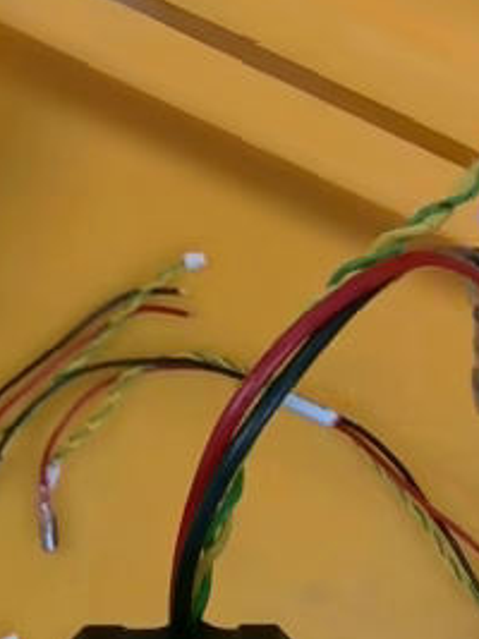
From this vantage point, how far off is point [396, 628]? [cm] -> 29.6
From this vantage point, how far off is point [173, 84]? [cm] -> 19.9
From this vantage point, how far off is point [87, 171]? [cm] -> 26.6
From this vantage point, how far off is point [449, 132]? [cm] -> 20.3
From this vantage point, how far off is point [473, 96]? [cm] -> 20.1
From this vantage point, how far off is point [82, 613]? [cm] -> 29.5
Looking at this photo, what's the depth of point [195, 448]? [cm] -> 28.3
